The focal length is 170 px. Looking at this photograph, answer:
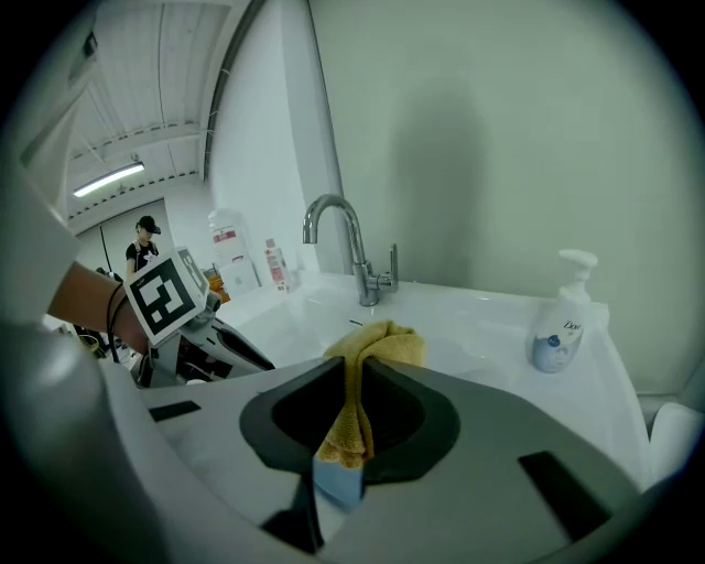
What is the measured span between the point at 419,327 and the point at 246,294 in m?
0.69

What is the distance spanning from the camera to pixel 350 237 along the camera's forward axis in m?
0.35

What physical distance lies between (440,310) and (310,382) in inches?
12.81

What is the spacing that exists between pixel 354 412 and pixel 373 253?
55.6 centimetres

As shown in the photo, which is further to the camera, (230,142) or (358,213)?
(230,142)

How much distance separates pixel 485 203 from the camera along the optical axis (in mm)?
325

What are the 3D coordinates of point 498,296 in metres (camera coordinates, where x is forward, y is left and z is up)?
(0.259, -0.276, -0.034)

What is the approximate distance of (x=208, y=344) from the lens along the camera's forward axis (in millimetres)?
128

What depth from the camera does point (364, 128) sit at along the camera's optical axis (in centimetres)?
45.4

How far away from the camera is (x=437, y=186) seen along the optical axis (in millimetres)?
390

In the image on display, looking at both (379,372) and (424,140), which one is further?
(424,140)

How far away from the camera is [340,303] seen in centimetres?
44.8

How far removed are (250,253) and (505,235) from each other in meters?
1.63

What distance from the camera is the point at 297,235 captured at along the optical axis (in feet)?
2.10

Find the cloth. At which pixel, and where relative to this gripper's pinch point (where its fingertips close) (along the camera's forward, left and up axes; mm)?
(380, 344), offset (8, -26, 6)

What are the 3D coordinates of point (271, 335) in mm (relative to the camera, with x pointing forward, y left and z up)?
(511, 277, -189)

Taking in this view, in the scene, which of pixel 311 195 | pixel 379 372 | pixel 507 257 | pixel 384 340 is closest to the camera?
pixel 379 372

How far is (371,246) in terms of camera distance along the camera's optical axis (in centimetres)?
60.9
